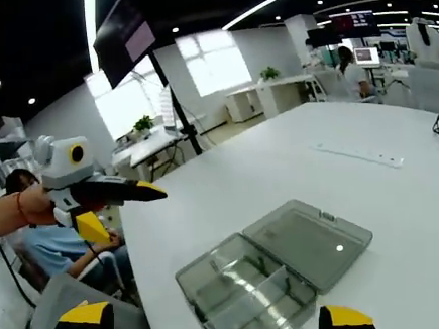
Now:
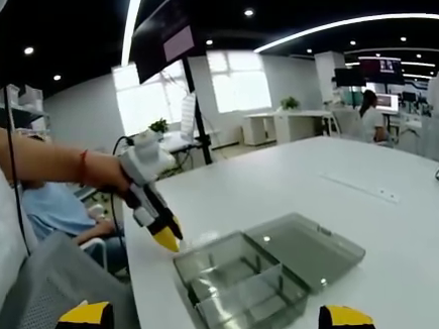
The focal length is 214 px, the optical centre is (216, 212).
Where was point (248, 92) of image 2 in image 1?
[226, 70]
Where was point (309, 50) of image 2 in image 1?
[277, 18]
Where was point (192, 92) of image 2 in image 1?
[166, 85]
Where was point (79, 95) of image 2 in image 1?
[57, 112]
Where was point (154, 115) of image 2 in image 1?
[137, 113]
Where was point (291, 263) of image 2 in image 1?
[295, 262]
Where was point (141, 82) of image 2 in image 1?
[114, 85]
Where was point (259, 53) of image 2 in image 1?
[228, 30]
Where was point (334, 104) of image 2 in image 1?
[314, 66]
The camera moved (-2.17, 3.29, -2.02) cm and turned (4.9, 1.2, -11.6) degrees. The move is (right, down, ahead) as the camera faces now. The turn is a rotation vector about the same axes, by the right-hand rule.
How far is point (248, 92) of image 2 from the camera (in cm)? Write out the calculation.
Same point in image 1: (226, 70)
Lens distortion: too large to triangulate
Estimated depth ≈ 499.3 cm
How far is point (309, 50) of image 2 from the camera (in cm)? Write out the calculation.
Same point in image 1: (277, 18)
Lens distortion: too large to triangulate
Estimated depth ≈ 441.9 cm
